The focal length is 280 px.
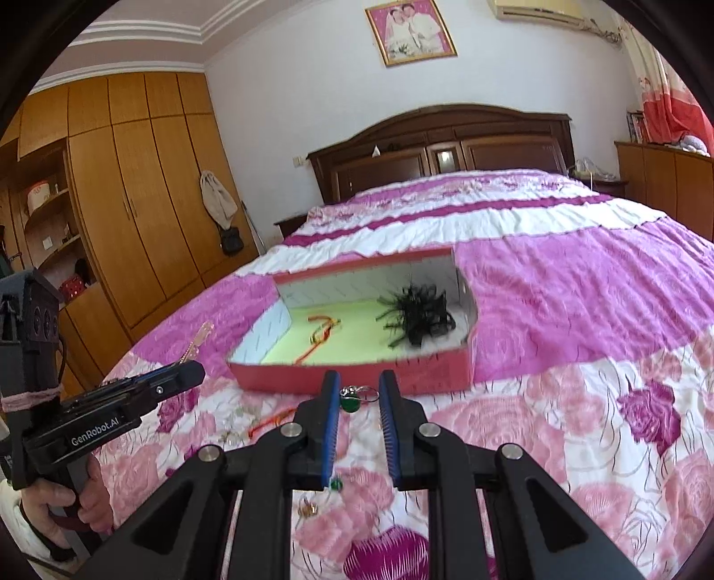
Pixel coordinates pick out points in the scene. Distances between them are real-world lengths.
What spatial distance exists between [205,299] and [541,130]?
2184 mm

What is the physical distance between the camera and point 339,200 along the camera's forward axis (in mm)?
1921

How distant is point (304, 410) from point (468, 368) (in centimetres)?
16.8

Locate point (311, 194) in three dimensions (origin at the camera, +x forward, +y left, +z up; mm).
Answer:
(2139, 385, 976)

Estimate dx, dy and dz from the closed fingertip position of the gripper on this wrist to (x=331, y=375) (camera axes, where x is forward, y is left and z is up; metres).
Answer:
(-0.018, 0.012, 0.009)

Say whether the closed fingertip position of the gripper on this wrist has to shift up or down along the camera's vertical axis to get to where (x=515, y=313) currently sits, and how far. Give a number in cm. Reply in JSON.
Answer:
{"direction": "up", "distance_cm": 3.2}

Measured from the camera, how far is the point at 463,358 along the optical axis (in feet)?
0.68

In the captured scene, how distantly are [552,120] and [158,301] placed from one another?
3108 millimetres

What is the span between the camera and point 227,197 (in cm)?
212.0

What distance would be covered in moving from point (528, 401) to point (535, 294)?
163 millimetres

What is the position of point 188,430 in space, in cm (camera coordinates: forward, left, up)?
(25.5, 19.7, -14.1)

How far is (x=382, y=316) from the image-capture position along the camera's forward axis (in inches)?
14.74

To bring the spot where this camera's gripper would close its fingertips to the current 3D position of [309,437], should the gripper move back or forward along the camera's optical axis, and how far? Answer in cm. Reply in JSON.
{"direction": "back", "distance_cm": 5.5}

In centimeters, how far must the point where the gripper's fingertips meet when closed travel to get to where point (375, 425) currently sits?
11.3

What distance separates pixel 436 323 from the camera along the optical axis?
0.987ft

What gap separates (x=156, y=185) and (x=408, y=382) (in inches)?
88.53

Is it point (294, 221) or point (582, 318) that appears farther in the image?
point (294, 221)

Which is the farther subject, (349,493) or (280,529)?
(349,493)

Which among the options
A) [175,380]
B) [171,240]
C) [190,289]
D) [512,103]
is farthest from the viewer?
[190,289]

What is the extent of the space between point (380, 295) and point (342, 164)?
1.83 meters

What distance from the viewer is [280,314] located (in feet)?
1.37

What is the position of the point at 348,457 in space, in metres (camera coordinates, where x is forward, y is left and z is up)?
(0.202, 0.008, -0.121)

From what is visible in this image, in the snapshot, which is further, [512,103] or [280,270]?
[512,103]

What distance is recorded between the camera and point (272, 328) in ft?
1.29

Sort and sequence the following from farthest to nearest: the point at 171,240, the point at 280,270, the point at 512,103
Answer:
the point at 171,240 → the point at 512,103 → the point at 280,270

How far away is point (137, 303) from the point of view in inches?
56.45

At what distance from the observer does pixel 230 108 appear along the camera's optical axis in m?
1.85
